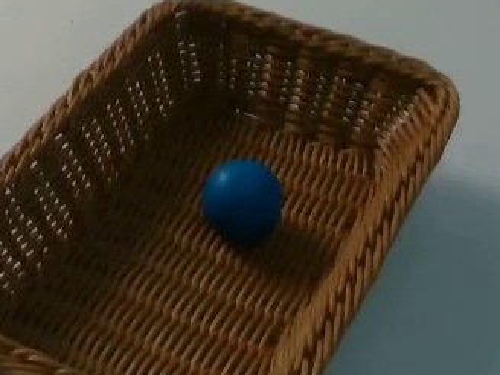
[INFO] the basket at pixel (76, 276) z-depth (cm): 51.6
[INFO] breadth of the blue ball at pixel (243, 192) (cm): 4.7
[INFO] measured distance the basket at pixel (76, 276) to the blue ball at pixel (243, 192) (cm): 10.3
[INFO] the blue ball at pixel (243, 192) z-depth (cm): 50.5
